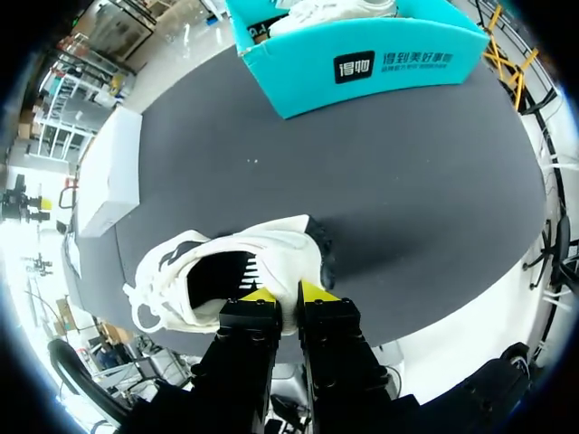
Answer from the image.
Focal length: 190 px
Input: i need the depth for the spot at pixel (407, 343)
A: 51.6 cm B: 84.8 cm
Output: B: 84.8 cm
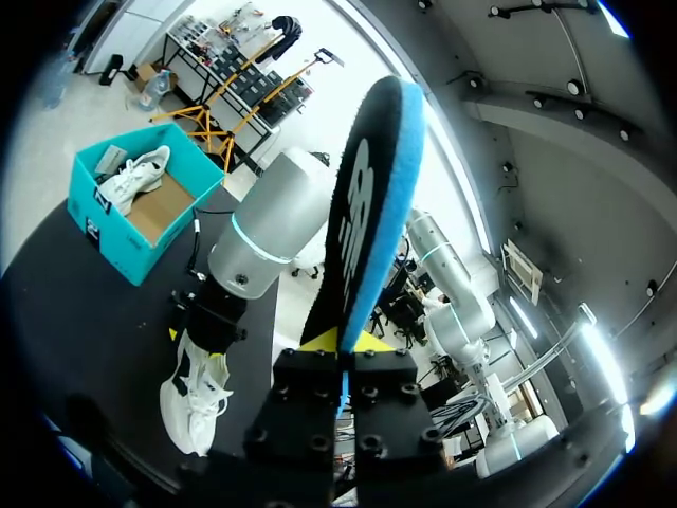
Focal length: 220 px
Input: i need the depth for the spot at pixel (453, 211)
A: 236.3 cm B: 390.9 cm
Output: B: 390.9 cm
